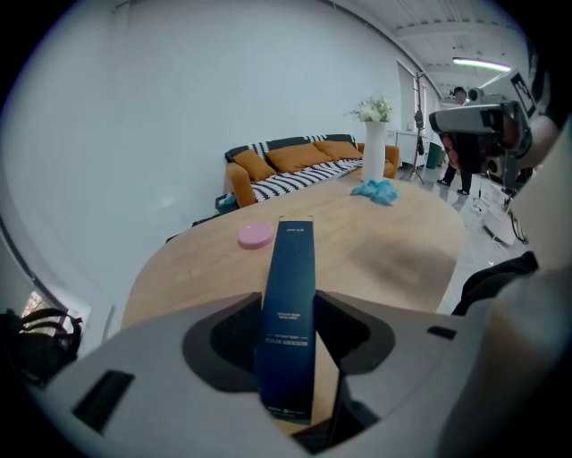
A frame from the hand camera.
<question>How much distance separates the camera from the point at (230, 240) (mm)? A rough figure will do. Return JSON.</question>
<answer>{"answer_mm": 312}</answer>
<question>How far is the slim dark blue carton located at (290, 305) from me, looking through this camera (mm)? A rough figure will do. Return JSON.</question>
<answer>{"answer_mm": 91}</answer>
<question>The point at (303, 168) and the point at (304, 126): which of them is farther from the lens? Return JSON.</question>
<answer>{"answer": "point at (304, 126)"}</answer>
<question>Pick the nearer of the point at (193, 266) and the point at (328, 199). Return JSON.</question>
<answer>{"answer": "point at (193, 266)"}</answer>
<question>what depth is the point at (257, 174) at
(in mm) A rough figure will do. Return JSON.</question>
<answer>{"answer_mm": 939}</answer>
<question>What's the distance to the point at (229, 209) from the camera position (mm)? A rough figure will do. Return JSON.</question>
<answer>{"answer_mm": 972}</answer>
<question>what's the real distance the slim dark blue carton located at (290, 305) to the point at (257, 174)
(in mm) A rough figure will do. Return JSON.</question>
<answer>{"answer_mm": 982}</answer>
